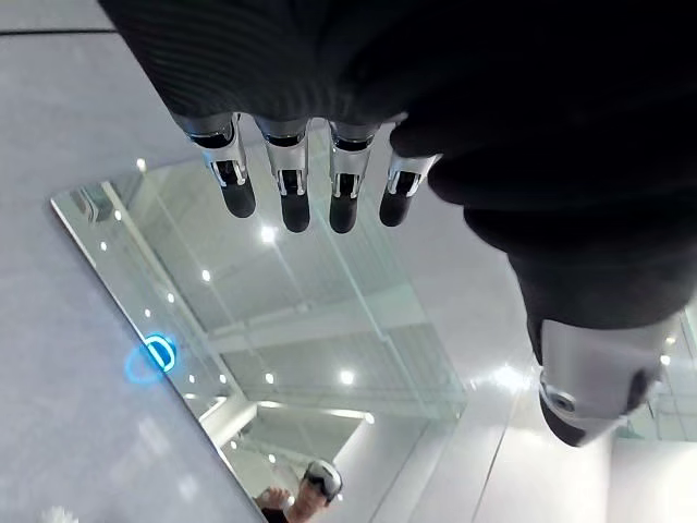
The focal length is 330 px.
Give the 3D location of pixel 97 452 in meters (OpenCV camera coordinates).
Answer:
(-0.282, 0.195, 0.353)

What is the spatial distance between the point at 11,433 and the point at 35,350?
0.080m

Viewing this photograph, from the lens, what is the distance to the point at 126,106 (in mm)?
472

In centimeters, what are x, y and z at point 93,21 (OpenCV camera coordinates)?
(-38.4, -36.6, 46.5)

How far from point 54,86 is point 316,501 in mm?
684

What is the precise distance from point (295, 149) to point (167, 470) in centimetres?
43.2

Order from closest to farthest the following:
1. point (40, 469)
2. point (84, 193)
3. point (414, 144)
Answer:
1. point (414, 144)
2. point (40, 469)
3. point (84, 193)

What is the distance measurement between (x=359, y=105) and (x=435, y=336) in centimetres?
89.3

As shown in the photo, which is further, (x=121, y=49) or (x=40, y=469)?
(x=121, y=49)

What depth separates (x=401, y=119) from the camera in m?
0.070

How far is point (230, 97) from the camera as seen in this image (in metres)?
0.064

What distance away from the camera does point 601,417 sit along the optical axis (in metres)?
0.179

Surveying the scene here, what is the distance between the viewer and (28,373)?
0.332 metres

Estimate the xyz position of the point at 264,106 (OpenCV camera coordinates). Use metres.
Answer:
(-0.019, -0.034, 0.066)

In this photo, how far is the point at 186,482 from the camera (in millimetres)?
404

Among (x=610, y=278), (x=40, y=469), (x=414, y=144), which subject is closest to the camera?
(x=414, y=144)

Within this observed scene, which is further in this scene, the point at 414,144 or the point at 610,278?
the point at 610,278

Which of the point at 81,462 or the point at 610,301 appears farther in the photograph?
the point at 81,462

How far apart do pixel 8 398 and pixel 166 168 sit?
0.334 m

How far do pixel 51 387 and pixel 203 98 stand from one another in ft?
1.413

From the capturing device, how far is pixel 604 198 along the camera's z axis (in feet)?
0.163

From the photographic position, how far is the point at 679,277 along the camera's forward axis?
0.282 feet

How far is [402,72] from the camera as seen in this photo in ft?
0.170
